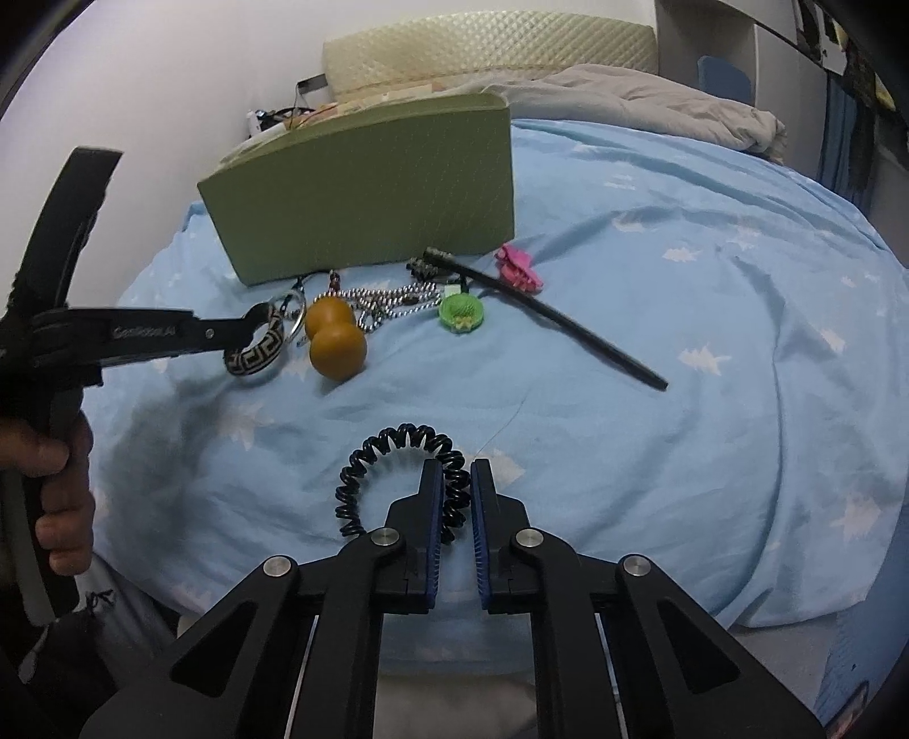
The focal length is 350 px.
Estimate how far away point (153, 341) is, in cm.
11.8
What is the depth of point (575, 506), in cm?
11.8
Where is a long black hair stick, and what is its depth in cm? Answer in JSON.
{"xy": [433, 257], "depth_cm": 22.6}
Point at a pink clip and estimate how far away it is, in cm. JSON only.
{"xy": [512, 262], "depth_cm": 20.4}
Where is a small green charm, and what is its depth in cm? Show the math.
Position in the image: (459, 311)
Endpoints: (438, 312), (483, 312)
Size in the image = 483 − 438 = 45 px
True size ≈ 2.4 cm
Distance from the camera = focal length × true size ÷ size in the image = 350 × 2.4 ÷ 45 = 18.7 cm
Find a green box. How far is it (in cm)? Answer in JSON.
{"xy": [383, 183], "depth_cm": 20.5}
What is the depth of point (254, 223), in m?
0.23
